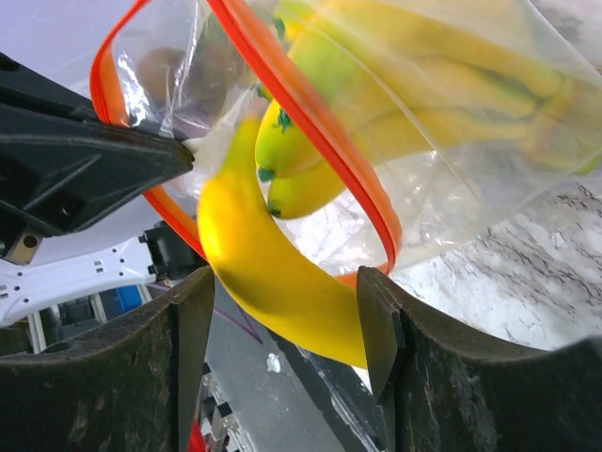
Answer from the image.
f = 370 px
Measured from the fingertips, the toy banana located at (x=285, y=291) is 1.4 centimetres away.
